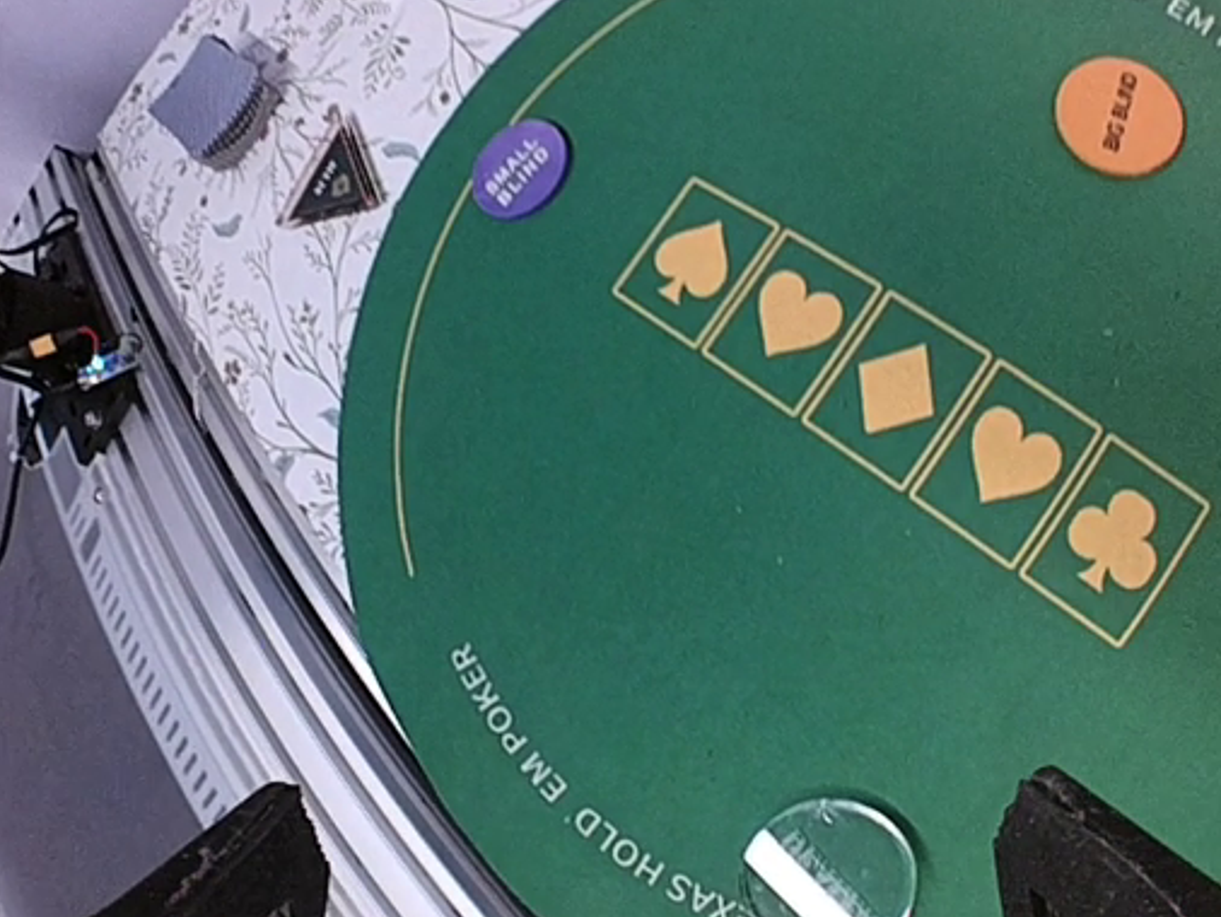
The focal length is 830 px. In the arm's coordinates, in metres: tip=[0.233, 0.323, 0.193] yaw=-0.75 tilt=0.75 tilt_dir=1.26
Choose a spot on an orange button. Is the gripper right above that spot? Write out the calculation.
Orange button: at (1116, 109)
Spot straight below the gripper: (861, 681)
Gap right in the picture ≈ 0.114 m
Gap up in the picture ≈ 0.189 m
Picture right, in the arm's axes = (cos(yaw), sin(yaw)) = (cos(-0.75), sin(-0.75)) = (0.732, -0.682)
Picture up, in the arm's axes = (-sin(yaw), cos(yaw)) = (0.682, 0.732)
Move = gap right · picture right + gap up · picture up = 0.114 · (0.732, -0.682) + 0.189 · (0.682, 0.732) = (0.212, 0.061) m
New position = tip + move = (0.233, 0.323) + (0.212, 0.061) = (0.445, 0.384) m
Length of the move = √(0.212² + 0.061²) = 0.221 m
Lined up (within 0.02 m)? 0.221 ≥ 0.02, so no
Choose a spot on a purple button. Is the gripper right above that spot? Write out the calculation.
Purple button: at (520, 170)
Spot straight below the gripper: (861, 681)
Gap right in the picture ≈ -0.126 m
Gap up in the picture ≈ 0.209 m
Picture right, in the arm's axes = (cos(yaw), sin(yaw)) = (cos(-0.75), sin(-0.75)) = (0.732, -0.682)
Picture up, in the arm's axes = (-sin(yaw), cos(yaw)) = (0.682, 0.732)
Move = gap right · picture right + gap up · picture up = -0.126 · (0.732, -0.682) + 0.209 · (0.682, 0.732) = (0.050, 0.239) m
New position = tip + move = (0.233, 0.323) + (0.050, 0.239) = (0.283, 0.562) m
Length of the move = √(0.050² + 0.239²) = 0.244 m
Lined up (within 0.02 m)? 0.244 ≥ 0.02, so no
